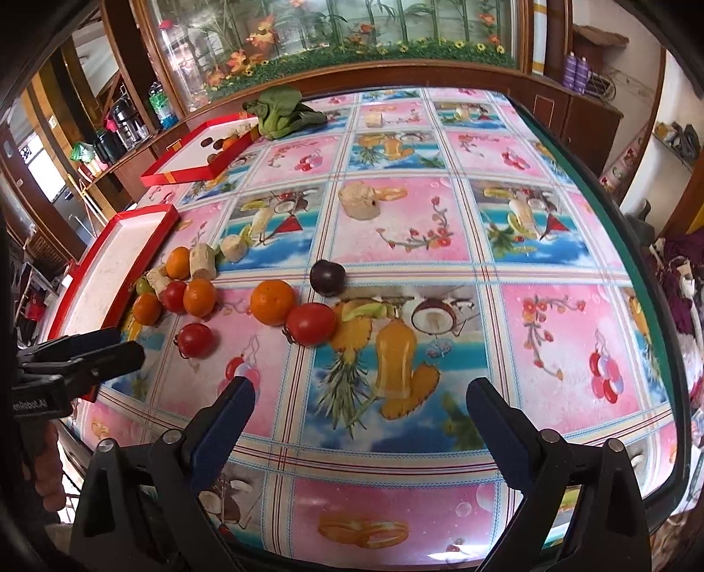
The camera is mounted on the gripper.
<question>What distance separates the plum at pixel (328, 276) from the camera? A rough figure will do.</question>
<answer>0.20 m</answer>
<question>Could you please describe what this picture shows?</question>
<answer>A robot gripper reaches over a table with a colourful patterned tablecloth, on which fruits, vegetables, beige chunks and red-rimmed trays are laid out.</answer>
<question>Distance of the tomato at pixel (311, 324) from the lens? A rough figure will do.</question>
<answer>0.18 m</answer>
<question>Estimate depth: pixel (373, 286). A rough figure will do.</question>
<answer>0.22 m</answer>
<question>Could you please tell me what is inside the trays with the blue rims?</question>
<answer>The trays' rims are red, not blue.</answer>
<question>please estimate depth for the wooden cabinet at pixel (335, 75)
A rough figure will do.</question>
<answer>0.91 m</answer>
